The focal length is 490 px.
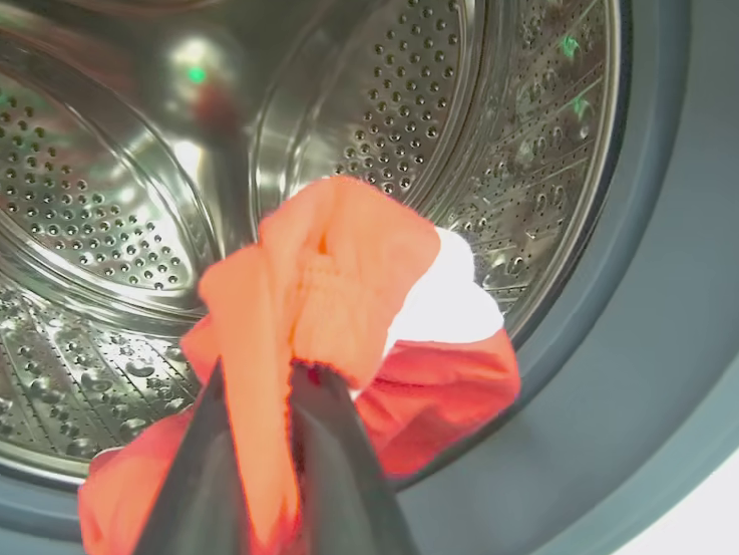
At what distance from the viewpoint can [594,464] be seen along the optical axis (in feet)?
0.53

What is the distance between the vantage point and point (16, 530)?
186 mm

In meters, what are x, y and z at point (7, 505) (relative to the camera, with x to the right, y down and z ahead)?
(-0.162, 0.104, 0.194)

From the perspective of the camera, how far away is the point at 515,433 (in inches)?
6.92

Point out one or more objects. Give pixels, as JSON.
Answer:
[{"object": "red garment", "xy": [333, 268]}]

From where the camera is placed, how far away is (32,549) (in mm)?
183

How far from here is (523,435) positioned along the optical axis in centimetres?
17.4

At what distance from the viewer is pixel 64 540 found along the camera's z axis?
0.19 m

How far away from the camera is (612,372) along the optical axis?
15.7 cm

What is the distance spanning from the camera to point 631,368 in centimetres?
15.4
